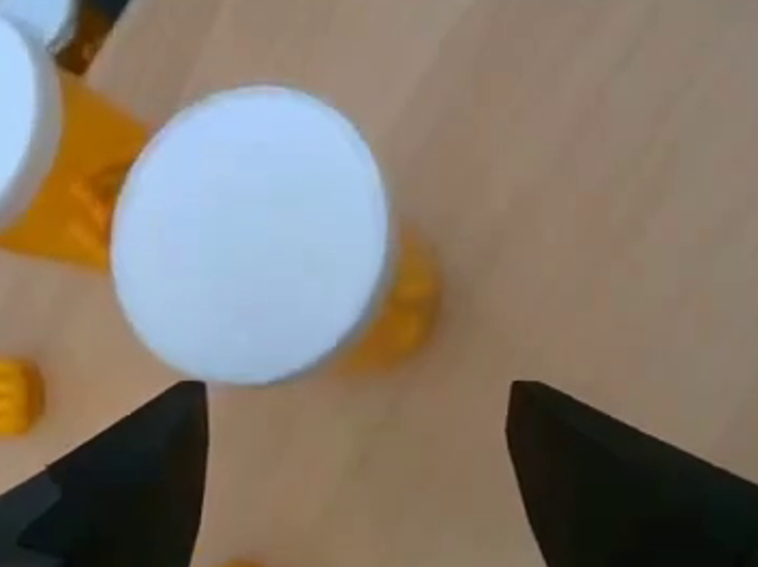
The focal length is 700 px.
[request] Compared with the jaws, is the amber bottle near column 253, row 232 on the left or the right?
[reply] Left.
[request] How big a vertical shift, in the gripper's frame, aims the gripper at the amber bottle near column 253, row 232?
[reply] Up 3.0 centimetres.
